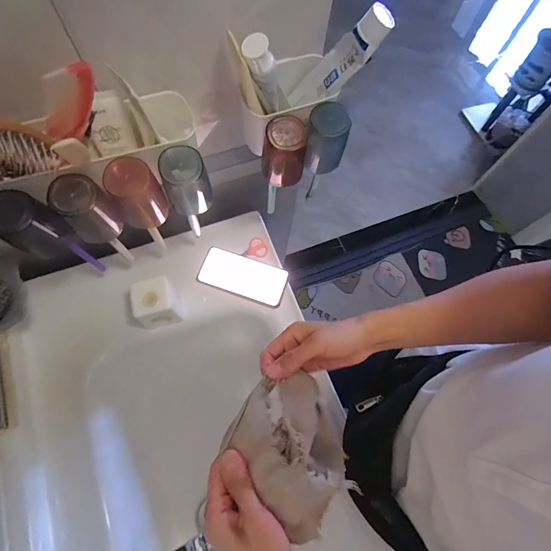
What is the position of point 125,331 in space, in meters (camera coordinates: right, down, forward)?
(-0.279, 0.105, 0.619)

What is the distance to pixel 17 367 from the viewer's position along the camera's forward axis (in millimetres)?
548

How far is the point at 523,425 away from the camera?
0.245m

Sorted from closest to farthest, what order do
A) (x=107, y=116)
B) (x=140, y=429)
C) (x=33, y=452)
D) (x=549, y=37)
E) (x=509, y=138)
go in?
(x=107, y=116)
(x=33, y=452)
(x=140, y=429)
(x=549, y=37)
(x=509, y=138)

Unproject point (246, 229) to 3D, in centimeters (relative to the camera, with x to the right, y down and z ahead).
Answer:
(-5.8, -9.2, 66.1)

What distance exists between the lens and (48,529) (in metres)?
0.486

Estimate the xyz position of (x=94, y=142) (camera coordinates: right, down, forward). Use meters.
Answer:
(-0.225, -0.165, 0.414)

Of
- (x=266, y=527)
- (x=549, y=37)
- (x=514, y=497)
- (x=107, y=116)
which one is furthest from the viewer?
(x=549, y=37)

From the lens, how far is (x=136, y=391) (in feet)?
2.043

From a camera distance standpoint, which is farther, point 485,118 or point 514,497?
point 485,118

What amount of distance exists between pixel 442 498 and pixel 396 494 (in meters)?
0.070

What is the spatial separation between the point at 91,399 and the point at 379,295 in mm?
1192

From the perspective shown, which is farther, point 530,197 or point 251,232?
point 530,197

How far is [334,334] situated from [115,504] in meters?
0.467

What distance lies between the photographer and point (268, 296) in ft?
1.989

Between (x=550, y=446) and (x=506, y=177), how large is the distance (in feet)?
5.195

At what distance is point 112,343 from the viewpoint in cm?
61.0

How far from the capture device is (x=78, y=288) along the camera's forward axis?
60.1 centimetres

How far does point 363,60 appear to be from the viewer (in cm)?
39.7

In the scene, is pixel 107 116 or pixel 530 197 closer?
pixel 107 116

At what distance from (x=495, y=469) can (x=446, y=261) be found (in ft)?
4.612

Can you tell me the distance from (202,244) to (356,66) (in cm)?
39.1

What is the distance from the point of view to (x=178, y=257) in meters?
0.643
